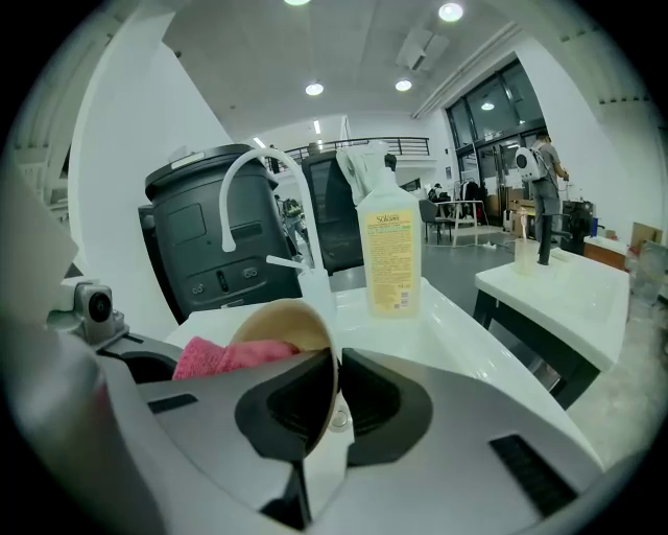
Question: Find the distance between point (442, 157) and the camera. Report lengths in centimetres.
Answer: approx. 429.6 centimetres

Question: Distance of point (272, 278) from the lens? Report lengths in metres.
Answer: approx. 0.625 metres

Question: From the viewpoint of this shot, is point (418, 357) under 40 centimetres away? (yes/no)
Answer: yes

